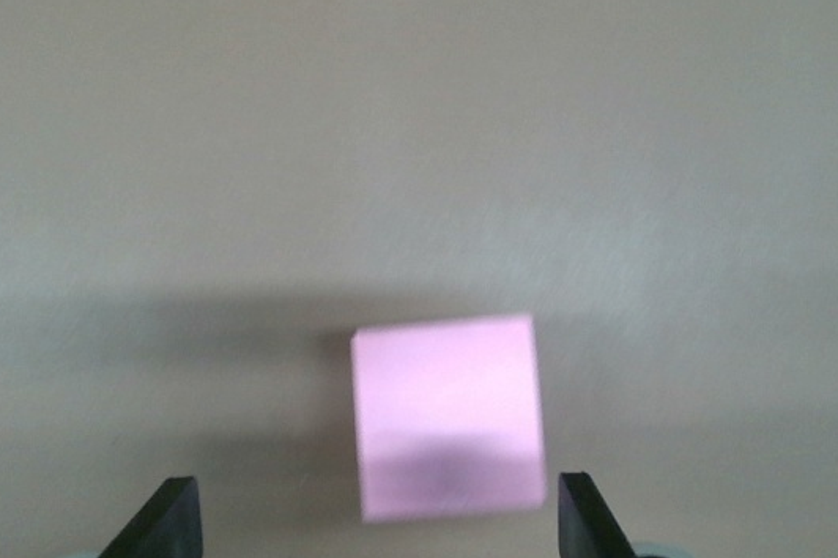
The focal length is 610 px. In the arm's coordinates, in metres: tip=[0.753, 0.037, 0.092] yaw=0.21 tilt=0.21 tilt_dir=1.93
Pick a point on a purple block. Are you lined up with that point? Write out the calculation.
Purple block: pixel (446, 391)
Spot straight below the gripper: (390, 453)
Error right in the image: about 0.019 m
Error up in the image: about 0.021 m
Image right, in the arm's axes = (cos(yaw), sin(yaw)) = (cos(0.21), sin(0.21)) = (0.978, 0.208)
Image up, in the arm's axes = (-sin(yaw), cos(yaw)) = (-0.208, 0.978)
Move = error right * image right + error up * image up = 0.019 * (0.978, 0.208) + 0.021 * (-0.208, 0.978) = (0.014, 0.024) m
Target = tip + move = (0.753, 0.037) + (0.014, 0.024) = (0.767, 0.061) m
Distance to move = sqrt(0.014^2 + 0.024^2) = 0.028 m
Lined up (within 0.02 m)? 0.028 >= 0.02, so no
